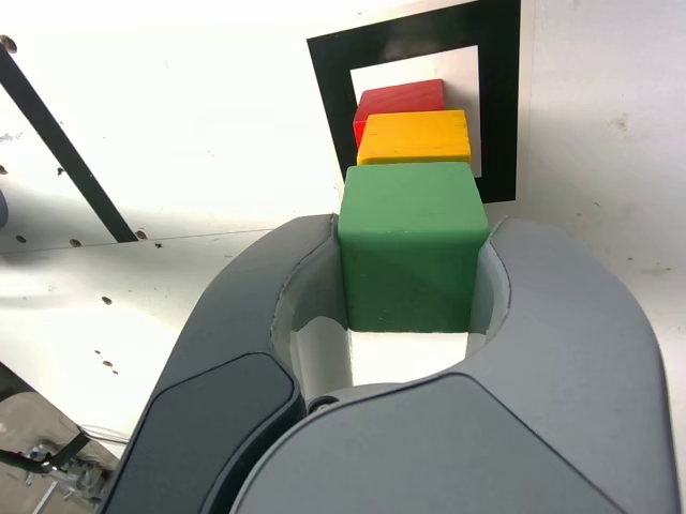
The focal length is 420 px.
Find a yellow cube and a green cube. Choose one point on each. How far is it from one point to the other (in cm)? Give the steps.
Yellow cube: at (432, 136), depth ~ 15.0 cm
Green cube: at (413, 224), depth ~ 10.4 cm
Difference in the image plane ~ 3.8 cm
Depth difference = 15.0 - 10.4 = 4.6 cm
Total distance = sqrt(difference in the image plane**2 + depth difference**2) = sqrt(3.8**2 + 4.6**2) = 6.0 cm
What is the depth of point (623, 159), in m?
0.215
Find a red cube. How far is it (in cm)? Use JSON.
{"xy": [418, 96], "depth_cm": 19.6}
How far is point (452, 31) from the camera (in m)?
0.191
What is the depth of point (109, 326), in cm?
40.4
